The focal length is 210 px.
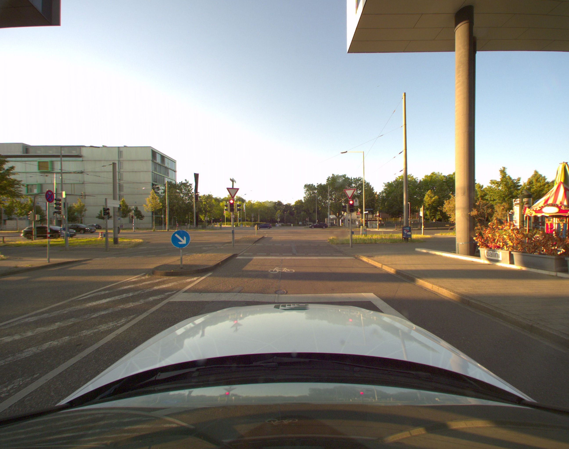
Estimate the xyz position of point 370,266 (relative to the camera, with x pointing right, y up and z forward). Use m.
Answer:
(3.05, -1.57, 7.88)

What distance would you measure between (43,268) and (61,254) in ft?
17.0

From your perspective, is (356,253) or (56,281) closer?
(56,281)

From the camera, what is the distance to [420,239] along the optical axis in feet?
57.5

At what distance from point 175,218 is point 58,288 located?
73.5 metres

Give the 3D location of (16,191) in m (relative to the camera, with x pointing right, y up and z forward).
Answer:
(-31.53, 3.64, 24.69)

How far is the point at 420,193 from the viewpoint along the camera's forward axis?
62448 millimetres

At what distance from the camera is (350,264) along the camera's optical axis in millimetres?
8294

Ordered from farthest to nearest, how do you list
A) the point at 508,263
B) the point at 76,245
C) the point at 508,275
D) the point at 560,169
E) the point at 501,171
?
the point at 501,171
the point at 76,245
the point at 560,169
the point at 508,263
the point at 508,275

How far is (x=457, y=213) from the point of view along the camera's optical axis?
953 centimetres

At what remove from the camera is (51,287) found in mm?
5663

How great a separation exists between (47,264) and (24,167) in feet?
318

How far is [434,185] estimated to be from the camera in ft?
212

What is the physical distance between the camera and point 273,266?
790 centimetres

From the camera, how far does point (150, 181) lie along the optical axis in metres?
68.9

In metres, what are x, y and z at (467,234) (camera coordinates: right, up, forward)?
(7.73, -0.46, 9.20)

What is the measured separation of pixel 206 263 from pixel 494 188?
30.3 metres

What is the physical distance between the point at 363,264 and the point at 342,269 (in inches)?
54.9

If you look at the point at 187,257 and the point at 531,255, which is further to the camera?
the point at 187,257

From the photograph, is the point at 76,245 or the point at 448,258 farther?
the point at 76,245

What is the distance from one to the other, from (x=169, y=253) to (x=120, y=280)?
259 inches

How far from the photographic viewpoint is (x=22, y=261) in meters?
9.83

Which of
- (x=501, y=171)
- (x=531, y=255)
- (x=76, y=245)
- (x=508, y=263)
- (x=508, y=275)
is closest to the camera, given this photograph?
(x=508, y=275)
